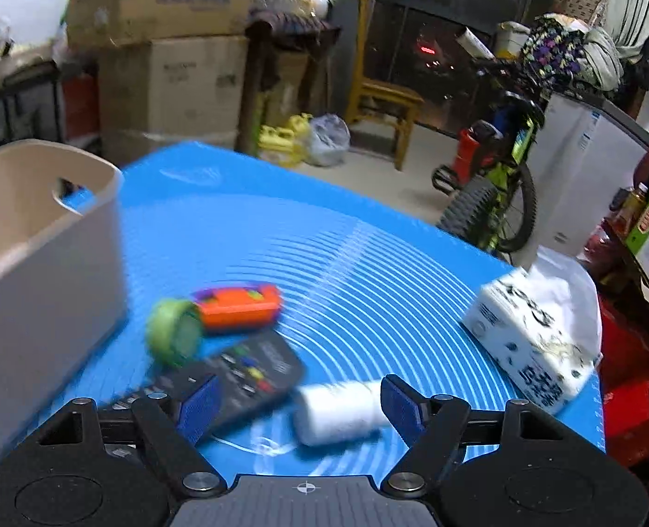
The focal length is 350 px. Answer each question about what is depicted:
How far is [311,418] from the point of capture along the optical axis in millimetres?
183

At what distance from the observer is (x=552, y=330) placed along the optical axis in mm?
257

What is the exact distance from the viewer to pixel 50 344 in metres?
0.160

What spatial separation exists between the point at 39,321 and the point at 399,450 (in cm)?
24.4

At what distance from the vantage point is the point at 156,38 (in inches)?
25.00

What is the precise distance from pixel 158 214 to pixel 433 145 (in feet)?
8.166

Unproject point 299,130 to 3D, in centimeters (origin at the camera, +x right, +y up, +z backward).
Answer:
(-10.6, 61.3, -151.4)

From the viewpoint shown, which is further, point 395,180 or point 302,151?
point 395,180

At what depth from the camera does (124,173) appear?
1.398 feet

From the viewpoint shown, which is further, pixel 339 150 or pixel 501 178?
pixel 339 150

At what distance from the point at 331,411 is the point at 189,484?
148 millimetres

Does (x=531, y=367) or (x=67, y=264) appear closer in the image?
(x=67, y=264)

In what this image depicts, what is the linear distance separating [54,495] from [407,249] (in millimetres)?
396

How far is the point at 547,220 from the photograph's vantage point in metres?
1.125

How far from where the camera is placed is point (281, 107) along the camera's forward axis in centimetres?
141.7

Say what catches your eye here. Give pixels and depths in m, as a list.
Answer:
- orange case [238, 307]: 0.255 m
- white cylinder [338, 411]: 0.189 m
- black remote [243, 374]: 0.208 m
- tissue pack [536, 342]: 0.249 m

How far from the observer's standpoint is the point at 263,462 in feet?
0.609

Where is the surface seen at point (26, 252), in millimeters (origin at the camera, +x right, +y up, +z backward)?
(-145, 11, -124)
